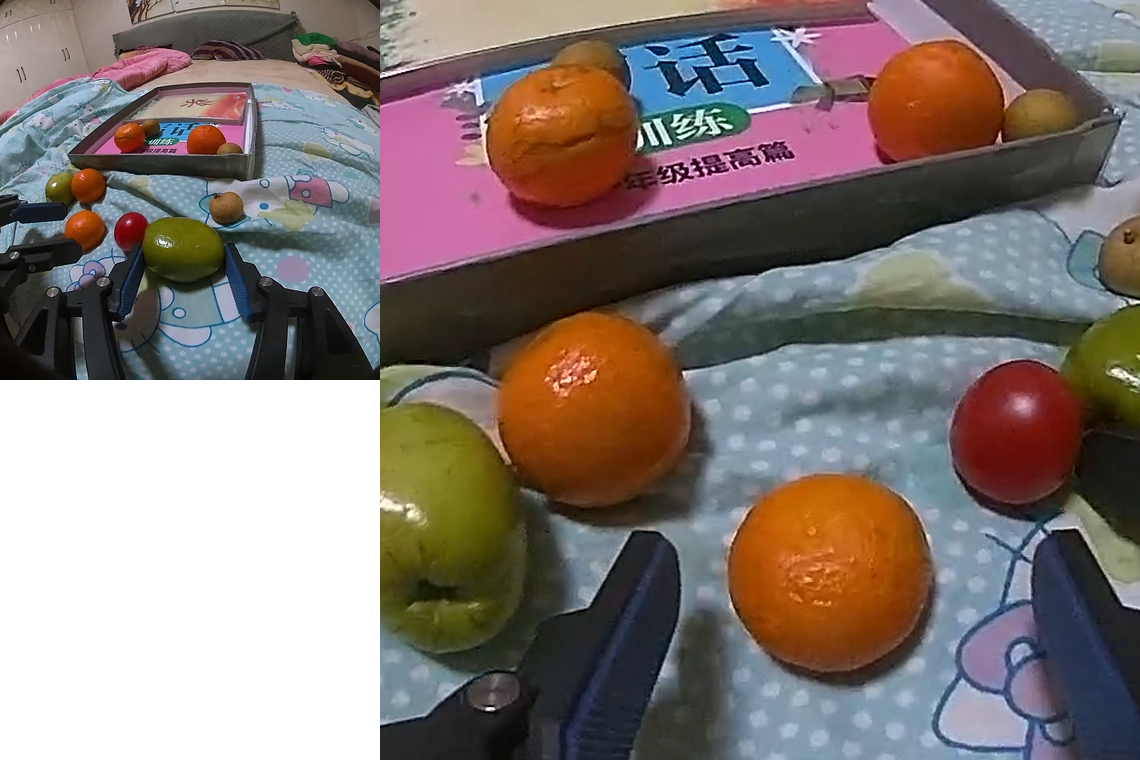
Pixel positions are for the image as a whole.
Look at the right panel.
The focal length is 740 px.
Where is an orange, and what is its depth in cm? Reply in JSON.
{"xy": [829, 572], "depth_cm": 12.2}
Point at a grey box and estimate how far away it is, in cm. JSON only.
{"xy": [688, 258], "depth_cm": 15.9}
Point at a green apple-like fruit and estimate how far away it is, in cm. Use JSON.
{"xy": [424, 524], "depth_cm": 10.3}
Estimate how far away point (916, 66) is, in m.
0.199
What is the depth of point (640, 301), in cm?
15.9
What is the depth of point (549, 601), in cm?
12.7
